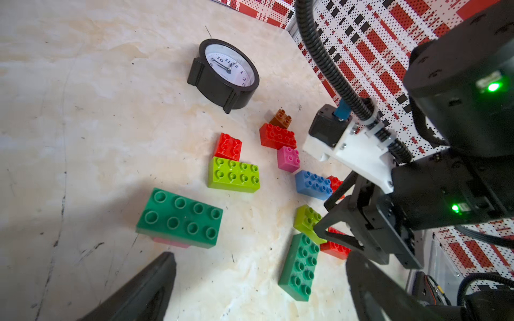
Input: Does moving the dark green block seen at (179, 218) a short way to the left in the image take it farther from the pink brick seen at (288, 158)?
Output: yes
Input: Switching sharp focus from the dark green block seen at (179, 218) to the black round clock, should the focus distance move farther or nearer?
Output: farther
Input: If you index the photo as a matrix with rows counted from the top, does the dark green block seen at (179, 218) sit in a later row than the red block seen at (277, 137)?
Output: yes
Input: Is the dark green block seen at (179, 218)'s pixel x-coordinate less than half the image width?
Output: yes
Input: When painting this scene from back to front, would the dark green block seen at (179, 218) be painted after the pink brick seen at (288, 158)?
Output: yes
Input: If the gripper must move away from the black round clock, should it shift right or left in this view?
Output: right
